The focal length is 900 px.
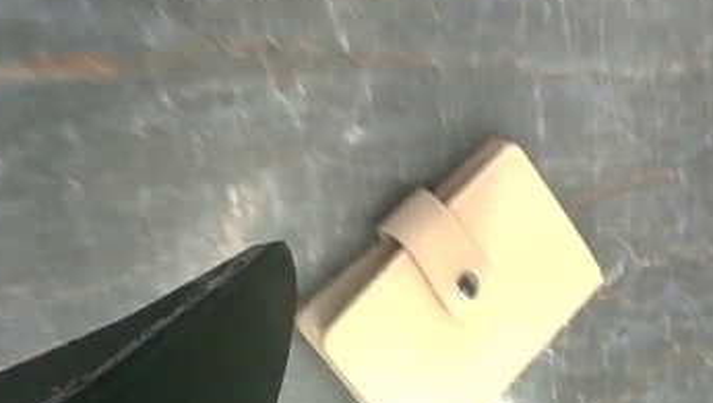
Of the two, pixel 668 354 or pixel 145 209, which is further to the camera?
pixel 668 354

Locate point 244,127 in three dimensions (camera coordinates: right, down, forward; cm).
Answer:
(-3.5, -2.5, 30.7)

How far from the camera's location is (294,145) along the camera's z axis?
0.314m

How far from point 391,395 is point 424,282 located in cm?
4.0

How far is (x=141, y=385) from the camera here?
0.337 feet

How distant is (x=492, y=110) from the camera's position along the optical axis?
0.344 m

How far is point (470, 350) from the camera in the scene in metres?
0.329

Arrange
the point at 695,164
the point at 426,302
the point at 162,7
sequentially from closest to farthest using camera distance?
the point at 162,7, the point at 426,302, the point at 695,164

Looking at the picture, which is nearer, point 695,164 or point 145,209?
point 145,209

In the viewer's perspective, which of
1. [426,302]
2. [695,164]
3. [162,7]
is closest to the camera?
[162,7]

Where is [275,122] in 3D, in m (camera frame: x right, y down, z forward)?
(-0.025, -0.026, 0.311)

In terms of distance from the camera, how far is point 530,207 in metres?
0.334

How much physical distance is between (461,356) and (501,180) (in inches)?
2.57

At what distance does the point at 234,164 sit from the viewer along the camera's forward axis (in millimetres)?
307

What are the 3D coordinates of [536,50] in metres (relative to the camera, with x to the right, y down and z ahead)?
(0.071, -0.060, 0.349)

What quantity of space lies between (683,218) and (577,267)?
77mm

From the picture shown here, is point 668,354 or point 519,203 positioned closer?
point 519,203

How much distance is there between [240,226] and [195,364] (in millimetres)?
196

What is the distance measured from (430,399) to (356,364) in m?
0.034

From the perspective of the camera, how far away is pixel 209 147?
30.3 centimetres

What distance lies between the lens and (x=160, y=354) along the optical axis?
10.7 centimetres

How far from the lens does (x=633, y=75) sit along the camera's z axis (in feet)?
1.216

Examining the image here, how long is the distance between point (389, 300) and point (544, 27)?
126 mm
